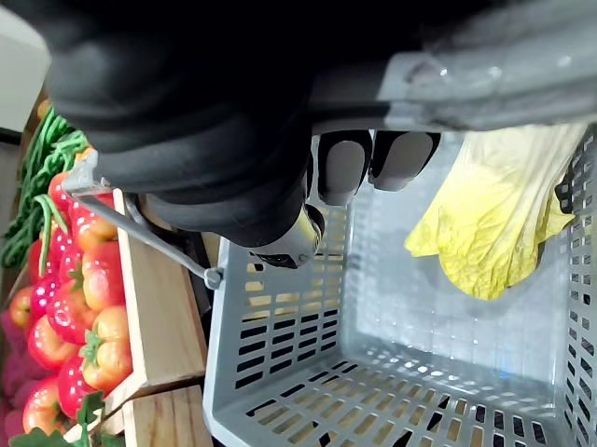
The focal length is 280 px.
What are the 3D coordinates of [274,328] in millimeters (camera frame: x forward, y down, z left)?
(287, 98, 16)

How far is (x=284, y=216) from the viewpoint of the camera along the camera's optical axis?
74mm

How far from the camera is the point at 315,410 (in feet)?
0.810

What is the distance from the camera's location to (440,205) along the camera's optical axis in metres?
0.276

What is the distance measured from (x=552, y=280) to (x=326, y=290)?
0.209 metres

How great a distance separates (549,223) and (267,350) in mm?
275

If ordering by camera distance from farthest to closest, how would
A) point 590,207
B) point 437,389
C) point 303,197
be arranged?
point 437,389, point 590,207, point 303,197

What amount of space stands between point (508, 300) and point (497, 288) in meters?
0.018

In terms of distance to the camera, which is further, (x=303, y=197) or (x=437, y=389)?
(x=437, y=389)

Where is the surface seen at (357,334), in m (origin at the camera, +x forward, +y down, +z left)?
(0.339, 0.123, -0.081)

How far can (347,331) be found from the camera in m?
0.347

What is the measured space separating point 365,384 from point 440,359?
3.32 inches

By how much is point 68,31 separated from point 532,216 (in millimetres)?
294

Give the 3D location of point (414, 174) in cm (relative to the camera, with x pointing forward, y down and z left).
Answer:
(9.9, -2.1, -4.4)

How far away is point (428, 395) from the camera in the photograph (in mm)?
269

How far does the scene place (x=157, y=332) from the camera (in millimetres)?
310

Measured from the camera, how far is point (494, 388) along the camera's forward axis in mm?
263

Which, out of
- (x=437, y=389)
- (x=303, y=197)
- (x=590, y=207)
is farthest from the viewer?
(x=437, y=389)

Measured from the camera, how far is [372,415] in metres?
0.247

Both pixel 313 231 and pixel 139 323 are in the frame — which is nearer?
pixel 313 231

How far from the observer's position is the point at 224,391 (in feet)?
0.840

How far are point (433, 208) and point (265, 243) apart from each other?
0.830ft

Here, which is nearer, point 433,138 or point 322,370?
point 433,138
